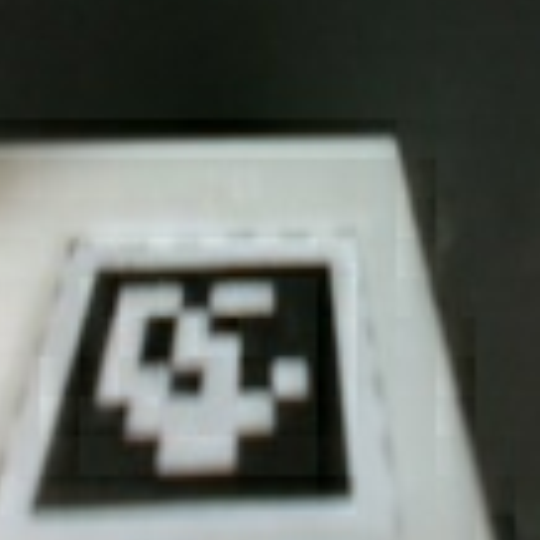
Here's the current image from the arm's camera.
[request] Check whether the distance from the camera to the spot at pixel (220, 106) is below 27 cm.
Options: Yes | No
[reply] Yes
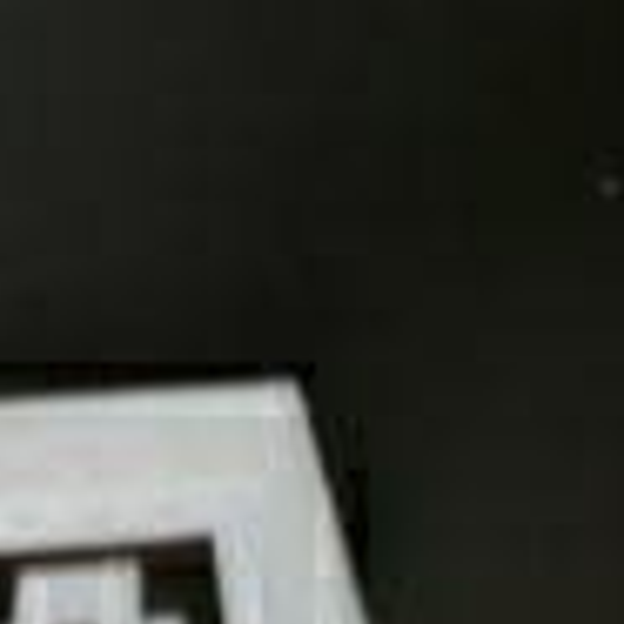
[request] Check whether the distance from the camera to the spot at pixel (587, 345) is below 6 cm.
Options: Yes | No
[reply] No
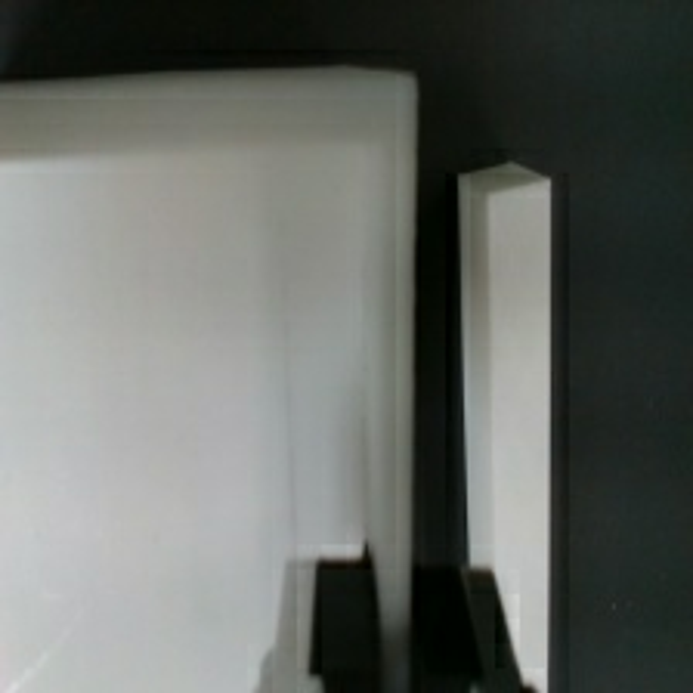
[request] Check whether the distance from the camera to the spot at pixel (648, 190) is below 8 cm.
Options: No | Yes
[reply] No
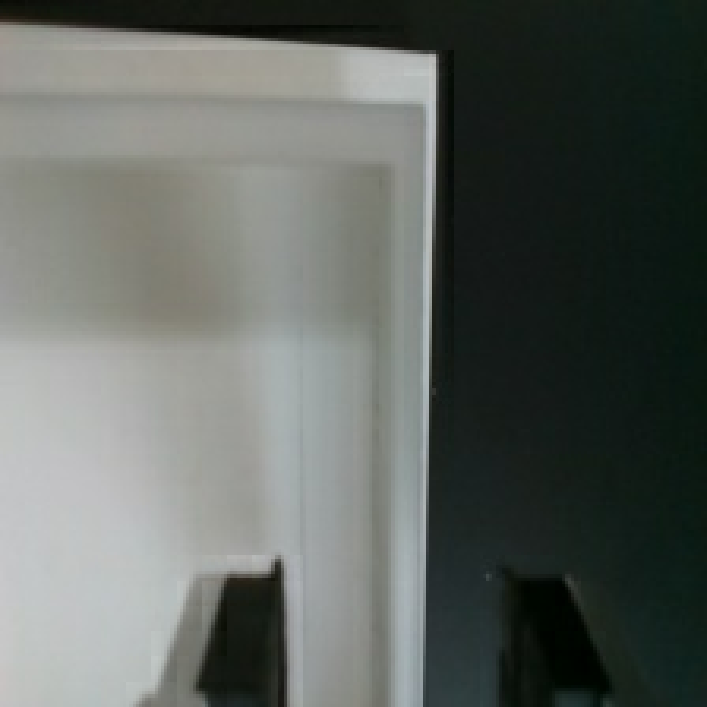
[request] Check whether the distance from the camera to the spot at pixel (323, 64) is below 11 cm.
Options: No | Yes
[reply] No
